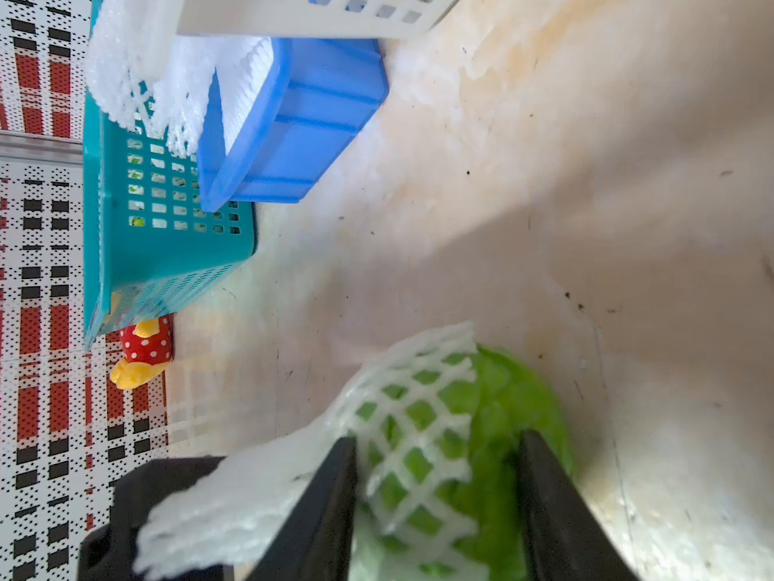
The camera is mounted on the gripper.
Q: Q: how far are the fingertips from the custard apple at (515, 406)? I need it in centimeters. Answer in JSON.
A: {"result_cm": 2.5}
